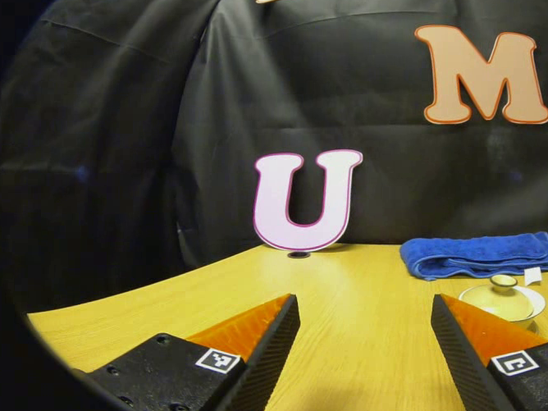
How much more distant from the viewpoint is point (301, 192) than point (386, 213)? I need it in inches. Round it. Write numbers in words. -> four inches
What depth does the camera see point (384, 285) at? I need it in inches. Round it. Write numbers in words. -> sixteen inches
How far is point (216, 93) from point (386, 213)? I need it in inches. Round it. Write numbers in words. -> twenty-seven inches
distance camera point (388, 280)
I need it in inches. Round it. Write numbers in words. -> seventeen inches
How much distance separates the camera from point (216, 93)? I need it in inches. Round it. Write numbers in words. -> thirty-one inches
